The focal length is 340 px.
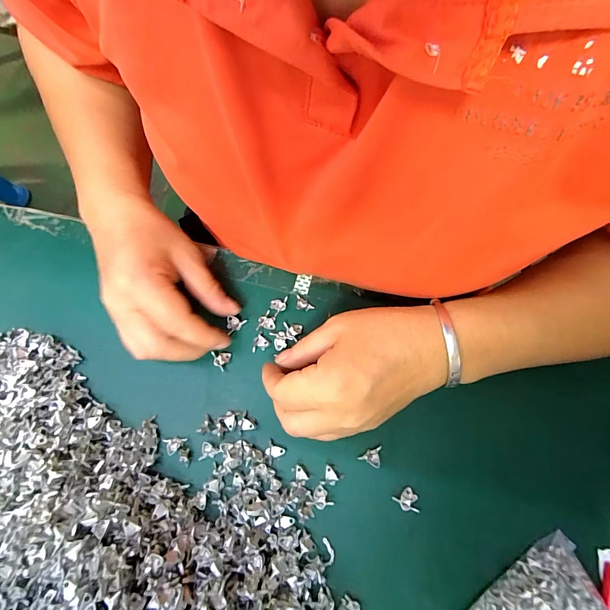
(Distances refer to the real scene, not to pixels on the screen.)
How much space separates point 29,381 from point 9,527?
0.097 m

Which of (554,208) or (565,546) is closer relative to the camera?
(554,208)

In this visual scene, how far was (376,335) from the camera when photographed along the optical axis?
19.7cm

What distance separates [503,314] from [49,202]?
4.912ft

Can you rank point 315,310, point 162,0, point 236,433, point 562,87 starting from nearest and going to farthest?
point 562,87, point 162,0, point 236,433, point 315,310

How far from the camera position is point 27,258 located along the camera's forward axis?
31.3 centimetres

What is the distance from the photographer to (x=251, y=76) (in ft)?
0.495

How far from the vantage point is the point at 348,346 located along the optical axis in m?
0.198

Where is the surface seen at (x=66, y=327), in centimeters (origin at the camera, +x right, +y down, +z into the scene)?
(-20.0, 1.9, 28.9)

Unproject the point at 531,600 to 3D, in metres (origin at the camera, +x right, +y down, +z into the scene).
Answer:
(0.135, 0.176, 0.205)

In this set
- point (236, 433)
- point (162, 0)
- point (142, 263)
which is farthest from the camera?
point (236, 433)

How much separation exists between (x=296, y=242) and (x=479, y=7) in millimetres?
138

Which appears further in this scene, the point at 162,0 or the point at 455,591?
the point at 455,591

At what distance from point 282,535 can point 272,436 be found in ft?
0.207

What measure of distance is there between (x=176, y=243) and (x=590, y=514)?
1.135 ft

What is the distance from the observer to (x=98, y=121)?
0.832ft

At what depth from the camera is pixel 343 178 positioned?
16.8 centimetres

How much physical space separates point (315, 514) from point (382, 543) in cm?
4.8

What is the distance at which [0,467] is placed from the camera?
0.714ft

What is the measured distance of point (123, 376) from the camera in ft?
0.917

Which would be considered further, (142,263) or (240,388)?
(240,388)

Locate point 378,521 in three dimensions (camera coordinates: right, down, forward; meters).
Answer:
(0.051, 0.150, 0.238)

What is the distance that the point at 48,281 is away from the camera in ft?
1.002
